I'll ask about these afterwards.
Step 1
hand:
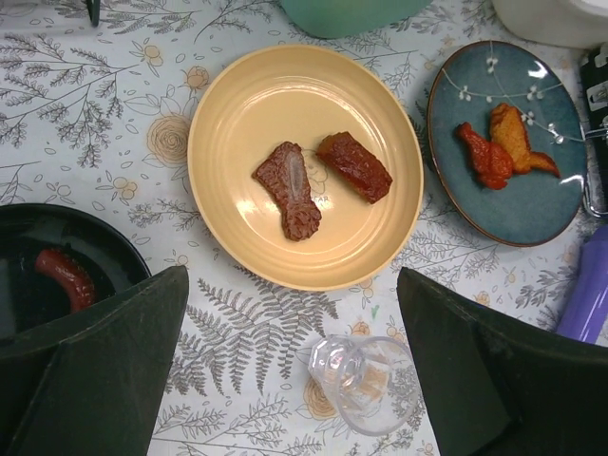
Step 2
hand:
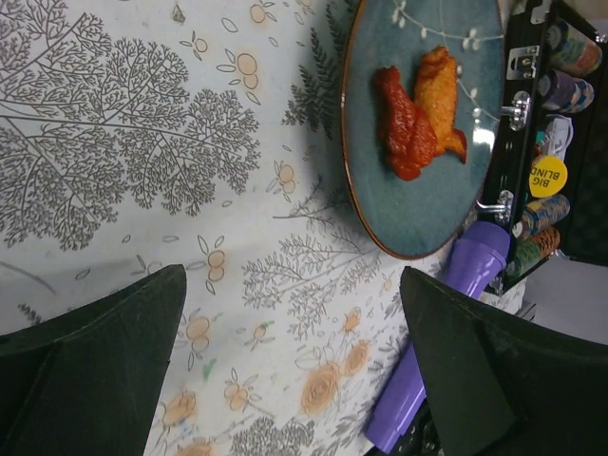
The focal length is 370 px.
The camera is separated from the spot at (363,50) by 8.1 inches.
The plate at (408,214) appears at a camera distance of 11.0 inches.
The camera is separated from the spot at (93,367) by 3.2 inches.
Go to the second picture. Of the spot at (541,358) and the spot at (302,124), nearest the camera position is the spot at (541,358).
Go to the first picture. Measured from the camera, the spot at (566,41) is 16.7 inches away.
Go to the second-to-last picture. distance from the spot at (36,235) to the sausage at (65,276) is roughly 1.3 inches
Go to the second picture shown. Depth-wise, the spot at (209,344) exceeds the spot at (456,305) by 3.8 inches.
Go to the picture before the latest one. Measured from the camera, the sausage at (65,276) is 9.3 inches away.
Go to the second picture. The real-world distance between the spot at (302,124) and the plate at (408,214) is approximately 4.6 inches.
